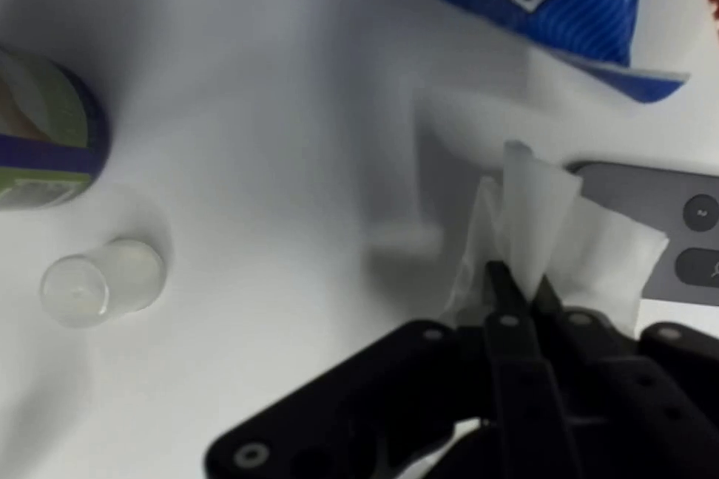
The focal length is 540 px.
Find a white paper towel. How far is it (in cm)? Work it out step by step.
Location: (541, 229)
Edge pixels: (468, 228), (649, 275)
Size in the image = √((649 - 468)² + (275 - 228)²) = 187 px
Real size ≈ 5.9 cm
Depth = focal length × real size / size in the image = 540 × 5.9 / 187 = 17.0 cm
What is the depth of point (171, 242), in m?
0.189
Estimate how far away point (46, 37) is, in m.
0.181
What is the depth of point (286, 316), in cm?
19.4
